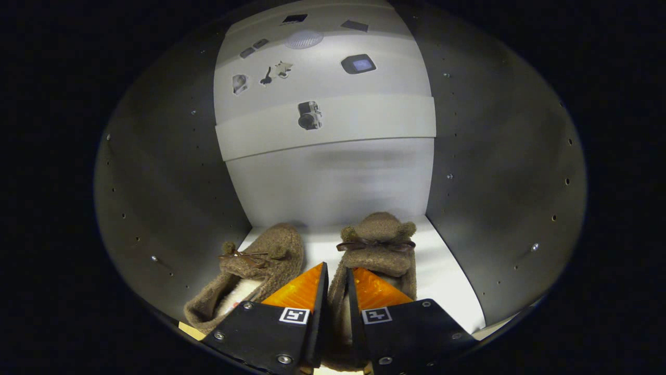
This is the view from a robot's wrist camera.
The white floor at (447, 276) is at a depth of 16.0 cm.
Relative to the camera, the back wall at (333, 182) sits at a depth of 26.3 cm.
As far as I can tell, the spot at pixel (221, 149) is 23.4 cm from the camera.
